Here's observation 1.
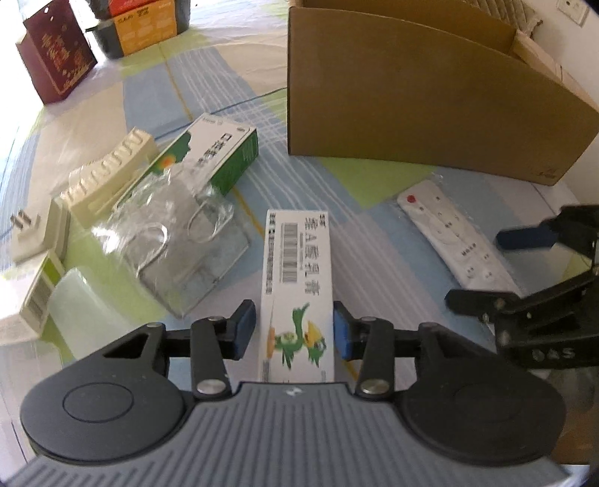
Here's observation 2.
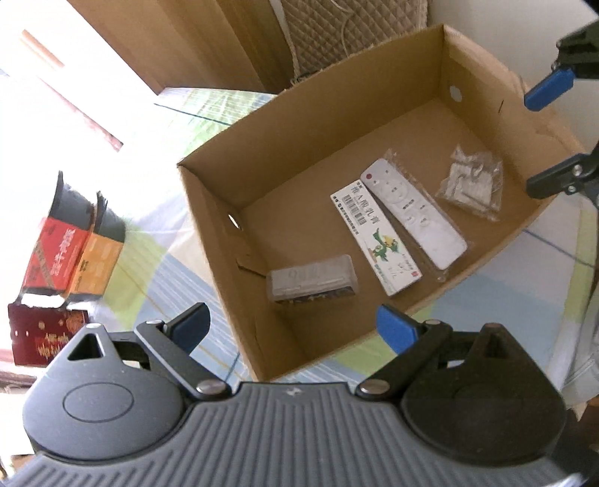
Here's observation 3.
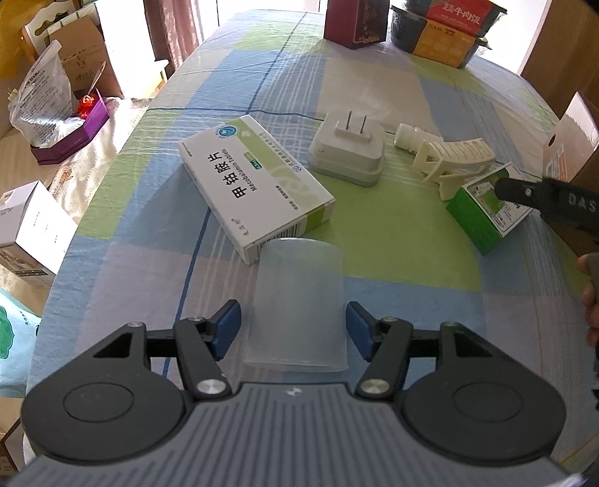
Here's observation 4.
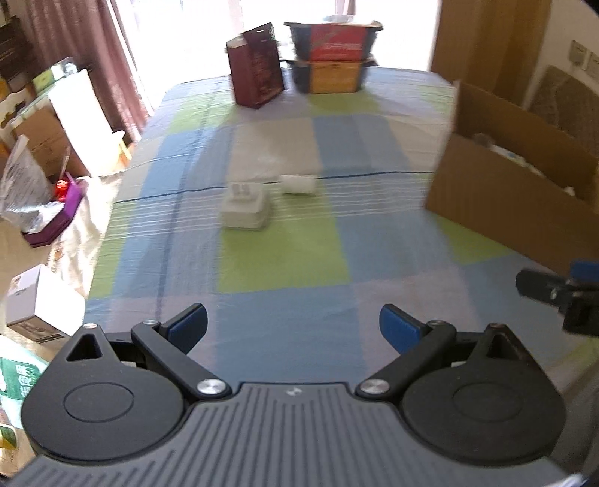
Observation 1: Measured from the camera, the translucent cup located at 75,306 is 13 cm away.
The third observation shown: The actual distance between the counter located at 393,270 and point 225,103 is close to 24 cm.
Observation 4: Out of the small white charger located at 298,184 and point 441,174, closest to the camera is point 441,174.
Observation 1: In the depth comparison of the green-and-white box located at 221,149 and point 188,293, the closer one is point 188,293.
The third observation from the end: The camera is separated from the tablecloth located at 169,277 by 36 cm.
